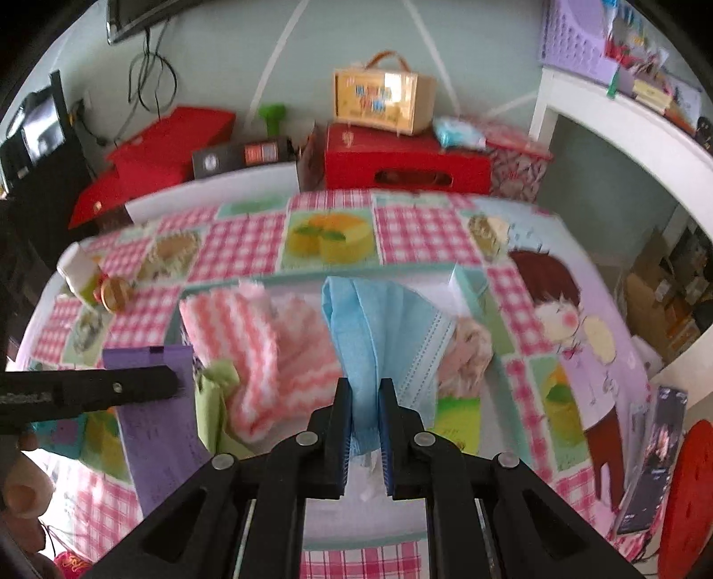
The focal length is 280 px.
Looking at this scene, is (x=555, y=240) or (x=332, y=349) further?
(x=555, y=240)

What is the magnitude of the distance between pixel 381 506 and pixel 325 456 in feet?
0.437

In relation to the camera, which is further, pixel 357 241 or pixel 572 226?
pixel 572 226

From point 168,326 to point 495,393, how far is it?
30.5 cm

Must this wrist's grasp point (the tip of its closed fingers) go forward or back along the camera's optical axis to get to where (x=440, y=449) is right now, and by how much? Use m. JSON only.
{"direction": "back", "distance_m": 0.057}

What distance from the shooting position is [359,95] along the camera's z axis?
447 mm

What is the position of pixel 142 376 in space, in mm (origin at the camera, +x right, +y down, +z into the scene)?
(-116, 33, 109)

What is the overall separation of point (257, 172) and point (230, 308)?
32.6cm

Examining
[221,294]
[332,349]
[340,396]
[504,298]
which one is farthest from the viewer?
[504,298]

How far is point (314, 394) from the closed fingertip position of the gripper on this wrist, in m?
0.069

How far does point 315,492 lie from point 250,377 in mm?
138

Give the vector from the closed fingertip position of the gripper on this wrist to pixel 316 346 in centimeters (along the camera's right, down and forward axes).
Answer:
(-3.9, -1.0, 9.8)

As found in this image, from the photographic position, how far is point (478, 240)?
1.099ft

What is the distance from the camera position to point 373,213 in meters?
0.362

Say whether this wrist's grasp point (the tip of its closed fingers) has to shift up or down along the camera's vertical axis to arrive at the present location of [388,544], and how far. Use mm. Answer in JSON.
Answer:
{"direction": "down", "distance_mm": 108}

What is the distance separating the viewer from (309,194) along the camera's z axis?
393 millimetres

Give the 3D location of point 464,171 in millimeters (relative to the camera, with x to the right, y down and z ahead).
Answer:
(201, -280, 458)

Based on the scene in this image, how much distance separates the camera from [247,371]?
0.619 ft

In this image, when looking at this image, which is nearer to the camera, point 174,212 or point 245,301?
point 245,301

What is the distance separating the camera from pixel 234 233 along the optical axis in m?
0.344

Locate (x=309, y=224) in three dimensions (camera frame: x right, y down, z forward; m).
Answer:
(-0.069, -0.120, 0.349)

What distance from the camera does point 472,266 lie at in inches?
12.08

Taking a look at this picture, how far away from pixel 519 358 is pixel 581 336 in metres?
0.097

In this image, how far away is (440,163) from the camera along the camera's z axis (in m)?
0.450

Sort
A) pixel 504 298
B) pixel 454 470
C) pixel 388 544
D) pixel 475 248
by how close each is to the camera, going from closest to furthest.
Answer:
pixel 454 470 < pixel 388 544 < pixel 504 298 < pixel 475 248

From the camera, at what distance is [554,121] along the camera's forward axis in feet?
1.457

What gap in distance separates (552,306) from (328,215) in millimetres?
314
